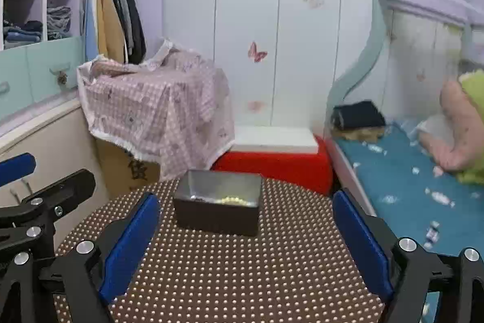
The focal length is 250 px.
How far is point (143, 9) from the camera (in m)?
1.398
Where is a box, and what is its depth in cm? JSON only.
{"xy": [219, 213], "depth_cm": 38.5}
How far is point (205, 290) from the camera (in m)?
0.293
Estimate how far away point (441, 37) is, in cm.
136.8
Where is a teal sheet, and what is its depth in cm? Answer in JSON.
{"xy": [445, 215], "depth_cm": 74.8}
